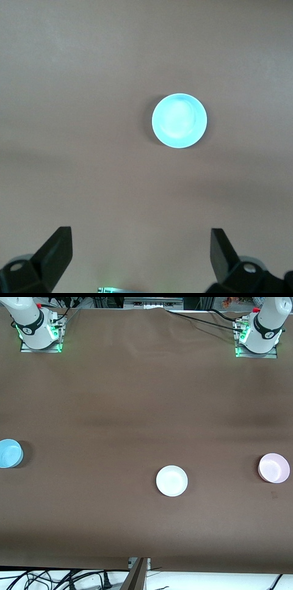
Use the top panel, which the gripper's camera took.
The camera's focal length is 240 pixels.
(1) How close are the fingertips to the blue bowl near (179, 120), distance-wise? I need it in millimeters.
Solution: 413 mm
